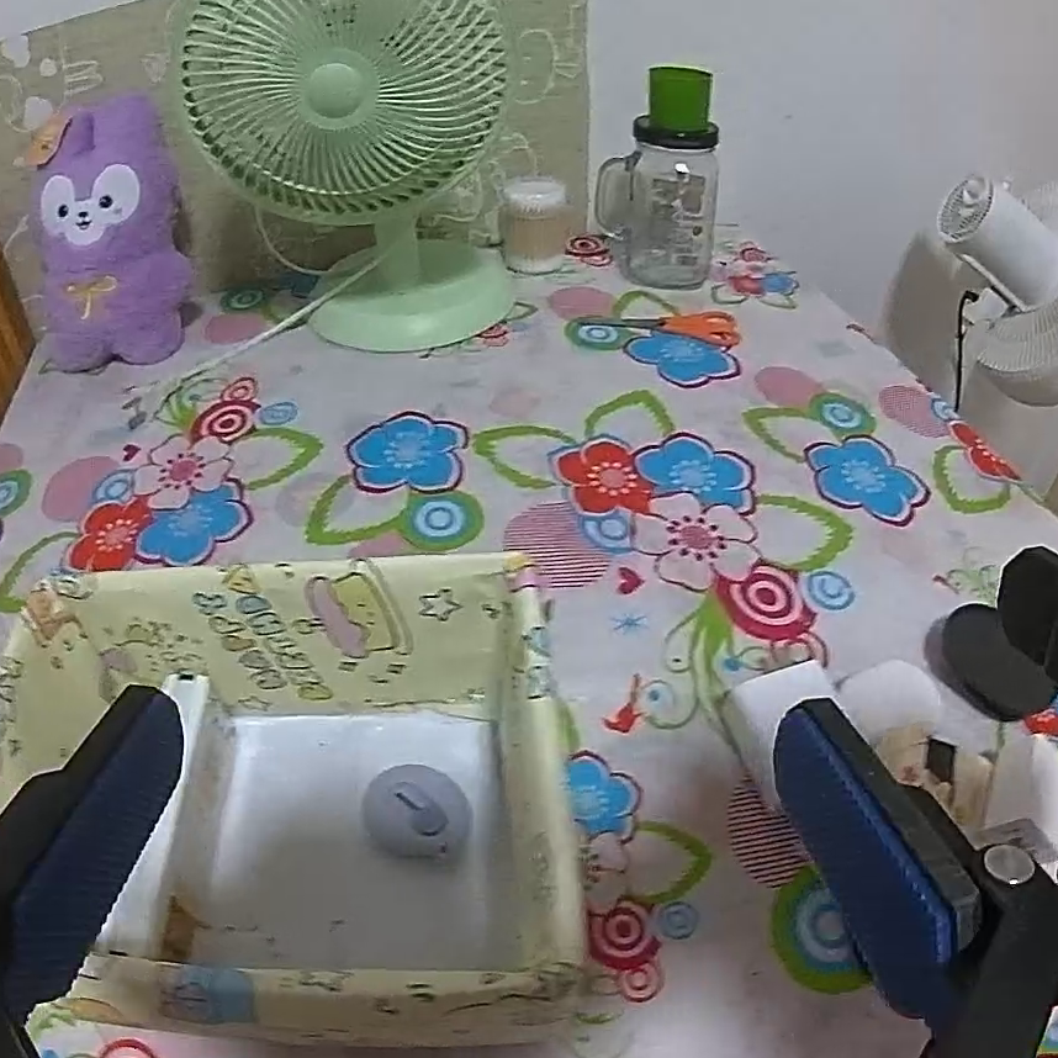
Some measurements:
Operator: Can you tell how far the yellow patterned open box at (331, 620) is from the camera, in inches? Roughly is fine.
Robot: Maybe 11 in.
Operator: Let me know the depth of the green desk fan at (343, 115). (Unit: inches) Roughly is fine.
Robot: It's 16 in away.
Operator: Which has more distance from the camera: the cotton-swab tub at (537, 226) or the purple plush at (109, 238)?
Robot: The cotton-swab tub is the more distant one.
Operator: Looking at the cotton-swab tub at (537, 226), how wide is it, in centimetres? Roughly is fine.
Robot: Approximately 7 cm.
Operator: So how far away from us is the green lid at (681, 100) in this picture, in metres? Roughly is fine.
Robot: Approximately 0.53 m.
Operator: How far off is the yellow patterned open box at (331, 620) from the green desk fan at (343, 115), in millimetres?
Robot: approx 301 mm
